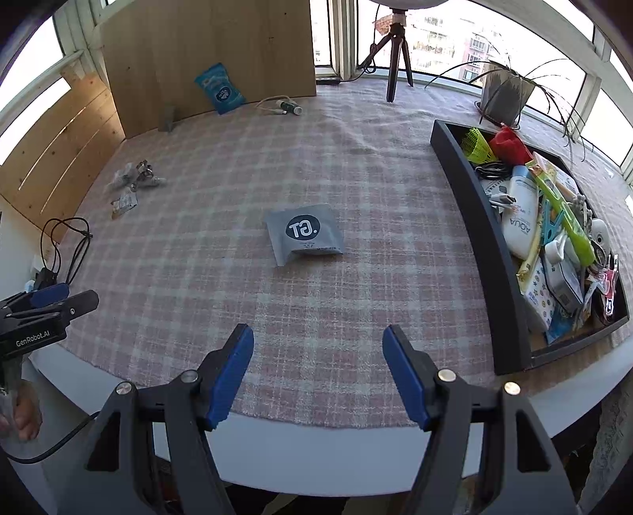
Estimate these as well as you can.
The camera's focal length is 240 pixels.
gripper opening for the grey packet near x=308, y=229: 7 cm
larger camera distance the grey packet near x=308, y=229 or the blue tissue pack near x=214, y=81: the blue tissue pack
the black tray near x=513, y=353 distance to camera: 15 cm
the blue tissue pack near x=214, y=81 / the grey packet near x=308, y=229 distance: 43 cm
